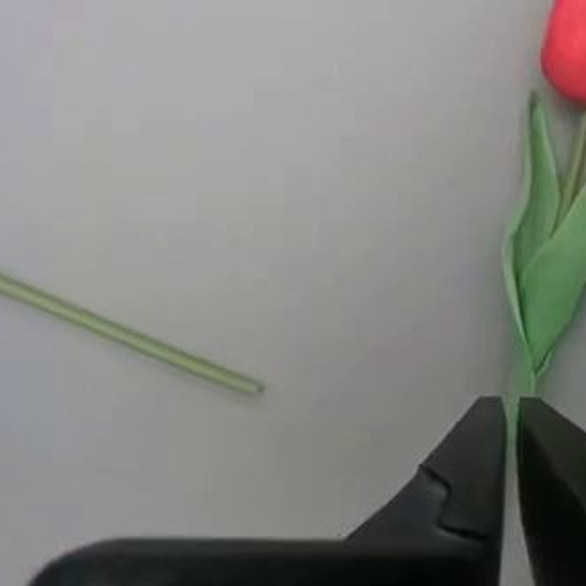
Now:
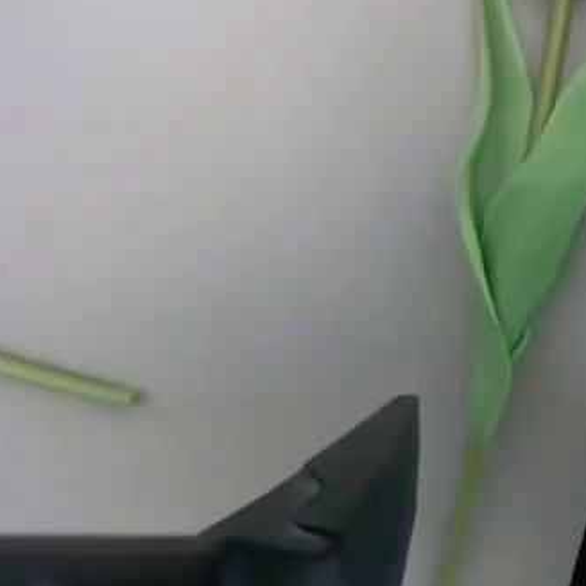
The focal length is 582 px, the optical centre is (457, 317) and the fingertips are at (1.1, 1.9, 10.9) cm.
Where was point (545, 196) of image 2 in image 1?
[565, 261]
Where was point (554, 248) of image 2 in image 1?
[569, 299]
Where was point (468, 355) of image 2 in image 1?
[505, 373]
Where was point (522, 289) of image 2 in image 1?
[545, 325]
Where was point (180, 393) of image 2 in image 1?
[292, 388]
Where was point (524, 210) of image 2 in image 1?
[550, 271]
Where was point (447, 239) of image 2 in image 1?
[494, 282]
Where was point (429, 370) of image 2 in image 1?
[476, 381]
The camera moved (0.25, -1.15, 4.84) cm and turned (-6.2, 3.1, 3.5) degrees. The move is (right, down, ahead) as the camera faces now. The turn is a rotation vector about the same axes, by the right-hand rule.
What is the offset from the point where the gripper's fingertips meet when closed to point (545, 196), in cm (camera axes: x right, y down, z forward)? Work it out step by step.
Same point in image 1: (565, 261)
Lens distortion: small
With the camera's turn undone = (565, 261) rotated by (6.2, -3.1, -3.5) degrees = (529, 192)
Disparity in x = 529 - 545 = -16 px
Pixels from centre = 529 - 457 = 72 px
Depth = (focal length * move right - pixels from centre * move ahead) / disparity = (582 * 0.25 - 72 * 4.84) / (-16) = (145.5 - 348.48) / (-16) = -202.98 / (-16) = 12.7 cm
Right of the camera = (x - centre x) * depth / focal length = (545 - 457) * 12.7 / 582 = 1.9 cm
Down from the camera = (y - centre y) * depth / focal length = (196 - 317) * 12.7 / 582 = -2.6 cm
From the fingertips = (right, down, depth) - fingertips = (1.9, -2.6, 12.7) - (1.1, 1.9, 10.9) = (0.8, -4.5, 1.8) cm
Would the fingertips close on that exact spot? no
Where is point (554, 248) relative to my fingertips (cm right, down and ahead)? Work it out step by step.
Same point in image 1: (569, 299)
Lens distortion: small
With the camera's turn undone = (569, 299) rotated by (6.2, -3.1, -3.5) degrees = (534, 230)
Disparity in x = 534 - 554 = -20 px
Pixels from centre = 534 - 457 = 77 px
Depth = (focal length * move right - pixels from centre * move ahead) / disparity = (582 * 0.25 - 77 * 4.84) / (-20) = (145.5 - 372.68) / (-20) = -227.18 / (-20) = 11.4 cm
Right of the camera = (x - centre x) * depth / focal length = (554 - 457) * 11.4 / 582 = 1.9 cm
Down from the camera = (y - centre y) * depth / focal length = (248 - 317) * 11.4 / 582 = -1.4 cm
From the fingertips = (right, down, depth) - fingertips = (1.9, -1.4, 11.4) - (1.1, 1.9, 10.9) = (0.8, -3.3, 0.5) cm
Would the fingertips close on that exact spot? no
